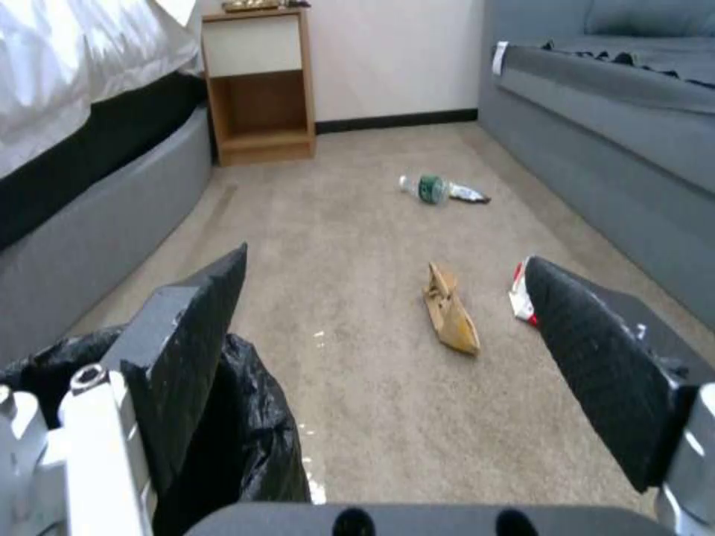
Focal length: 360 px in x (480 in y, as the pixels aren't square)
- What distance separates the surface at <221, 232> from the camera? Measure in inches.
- The surface at <221, 232> sits about 42.7in away.
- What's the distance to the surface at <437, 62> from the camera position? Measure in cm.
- It's roughly 176.2cm from the lens.
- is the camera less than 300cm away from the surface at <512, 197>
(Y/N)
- Y
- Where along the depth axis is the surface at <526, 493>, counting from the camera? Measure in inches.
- I'd estimate 18.7in.
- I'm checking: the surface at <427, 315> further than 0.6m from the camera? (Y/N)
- Y
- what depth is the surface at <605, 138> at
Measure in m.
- Looks like 0.895m.
